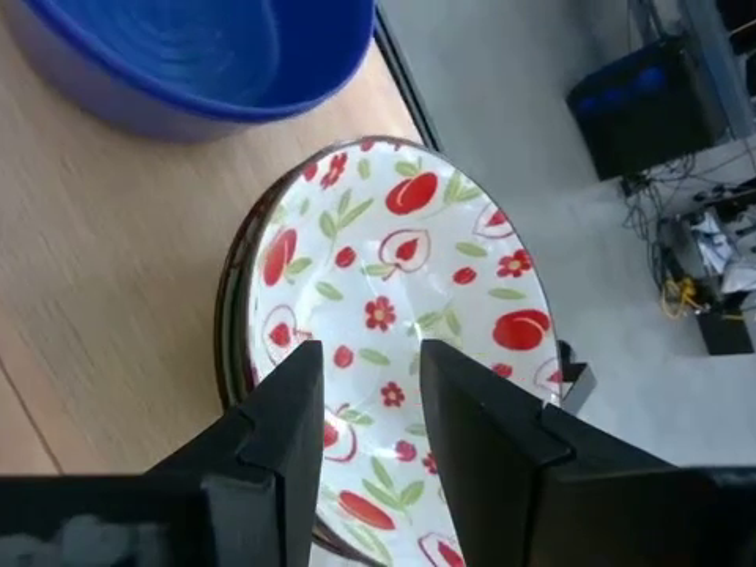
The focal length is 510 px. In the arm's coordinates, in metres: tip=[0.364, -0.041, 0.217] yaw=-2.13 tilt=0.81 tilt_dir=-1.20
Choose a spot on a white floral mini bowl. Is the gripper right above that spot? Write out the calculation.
White floral mini bowl: pixel (391, 266)
Where the gripper would land: (235, 387)
Gap right in the picture ≈ 0.031 m
Gap up in the picture ≈ 0.036 m
Picture right, in the arm's axes = (cos(yaw), sin(yaw)) = (cos(-2.13), sin(-2.13)) = (-0.531, -0.848)
Picture up, in the arm's axes = (-sin(yaw), cos(yaw)) = (0.848, -0.531)
Move = gap right × picture right + gap up × picture up = 0.031 × (-0.531, -0.848) + 0.036 × (0.848, -0.531) = (0.014, -0.045) m
Goal = tip + move = (0.364, -0.041) + (0.014, -0.045) = (0.378, -0.086) m
Distance to move = √(0.014² + (-0.045)²) = 0.047 m
Lined up (within 0.02 m)? 0.047 ≥ 0.02, so no
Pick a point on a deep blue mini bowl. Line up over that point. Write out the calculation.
Deep blue mini bowl: pixel (188, 70)
Where the gripper would land: (235, 387)
Gap right in the picture ≈ -0.028 m
Gap up in the picture ≈ 0.112 m
Picture right, in the arm's axes = (cos(yaw), sin(yaw)) = (cos(-2.13), sin(-2.13)) = (-0.531, -0.848)
Picture up, in the arm's axes = (-sin(yaw), cos(yaw)) = (0.848, -0.531)
Move = gap right × picture right + gap up × picture up = -0.028 × (-0.531, -0.848) + 0.112 × (0.848, -0.531) = (0.110, -0.036) m
Goal = tip + move = (0.364, -0.041) + (0.110, -0.036) = (0.474, -0.077) m
Distance to move = √(0.110² + (-0.036)²) = 0.116 m
Lined up before the move (within 0.02 m)? 0.116 ≥ 0.02, so no
